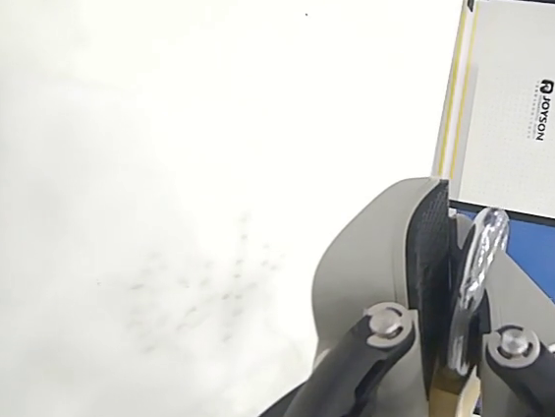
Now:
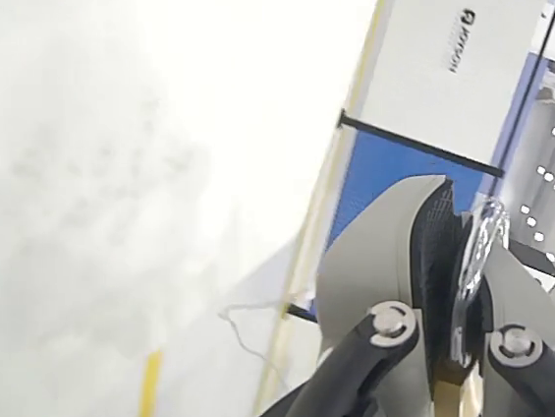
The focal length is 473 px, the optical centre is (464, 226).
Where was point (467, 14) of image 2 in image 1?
[545, 84]
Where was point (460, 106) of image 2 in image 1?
[553, 171]
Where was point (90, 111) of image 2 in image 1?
[192, 231]
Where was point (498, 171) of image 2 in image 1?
out of view
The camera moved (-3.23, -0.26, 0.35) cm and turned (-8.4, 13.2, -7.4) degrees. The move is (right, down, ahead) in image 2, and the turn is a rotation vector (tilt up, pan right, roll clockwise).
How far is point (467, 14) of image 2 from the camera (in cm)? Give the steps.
In image 1: (545, 84)
Lens distortion: small
Corrected for the turn = (545, 84) rotated by (8.4, -13.2, 7.4) degrees = (460, 13)
Parallax in x = 460 - 467 = -7 px, too small to triangulate
Depth by eye ≈ 275.2 cm
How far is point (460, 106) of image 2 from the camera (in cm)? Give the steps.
In image 1: (553, 171)
Lens distortion: small
Corrected for the turn = (553, 171) rotated by (8.4, -13.2, 7.4) degrees = (455, 106)
Parallax in x = 455 - 460 = -5 px, too small to triangulate
Depth by eye ≈ 292.9 cm
